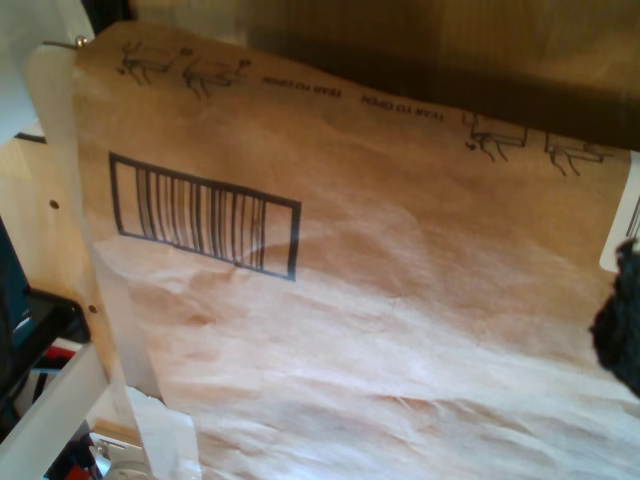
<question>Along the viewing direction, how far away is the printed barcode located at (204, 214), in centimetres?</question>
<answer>Its depth is about 21.8cm.</answer>
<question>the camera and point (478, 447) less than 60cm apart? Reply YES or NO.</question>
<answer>YES</answer>
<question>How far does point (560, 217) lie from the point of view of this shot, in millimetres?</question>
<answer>About 183mm from the camera.</answer>
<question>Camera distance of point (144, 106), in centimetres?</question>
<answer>It's about 20.6cm away.</answer>
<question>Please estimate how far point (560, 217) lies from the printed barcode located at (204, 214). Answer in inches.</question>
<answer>Somewhere around 4.7in.</answer>
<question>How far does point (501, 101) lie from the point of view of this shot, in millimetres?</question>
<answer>Roughly 266mm from the viewpoint.</answer>
